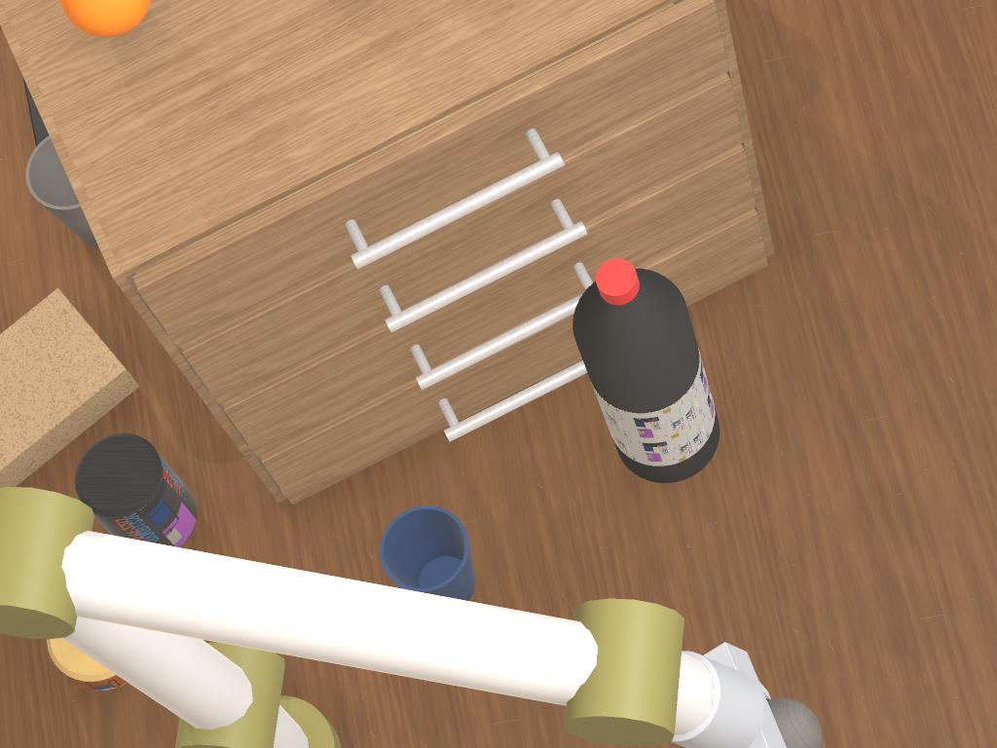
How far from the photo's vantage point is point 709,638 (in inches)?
84.48

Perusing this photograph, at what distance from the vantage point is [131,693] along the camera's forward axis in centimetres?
221.6

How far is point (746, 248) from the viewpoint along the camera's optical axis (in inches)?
86.95

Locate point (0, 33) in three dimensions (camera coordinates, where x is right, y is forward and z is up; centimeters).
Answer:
(-46.6, 249.6, 31.8)

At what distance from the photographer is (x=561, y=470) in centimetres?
222.5

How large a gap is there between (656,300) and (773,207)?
345mm

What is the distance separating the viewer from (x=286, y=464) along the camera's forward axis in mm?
2177

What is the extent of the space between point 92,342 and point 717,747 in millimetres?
750

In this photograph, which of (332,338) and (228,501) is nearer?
(332,338)

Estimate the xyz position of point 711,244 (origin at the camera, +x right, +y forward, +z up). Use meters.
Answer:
(0.173, 2.175, 0.105)

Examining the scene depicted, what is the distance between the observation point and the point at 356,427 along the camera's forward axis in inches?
85.64

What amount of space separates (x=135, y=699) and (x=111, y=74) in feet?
1.88

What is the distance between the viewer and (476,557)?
220.8 cm

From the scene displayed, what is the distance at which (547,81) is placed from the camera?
73.08 inches

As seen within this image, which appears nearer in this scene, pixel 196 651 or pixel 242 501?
pixel 196 651

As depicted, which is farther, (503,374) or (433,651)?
(503,374)

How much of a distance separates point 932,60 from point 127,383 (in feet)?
2.46

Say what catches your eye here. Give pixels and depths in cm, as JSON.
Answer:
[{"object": "bottle", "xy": [646, 372], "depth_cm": 199.4}]
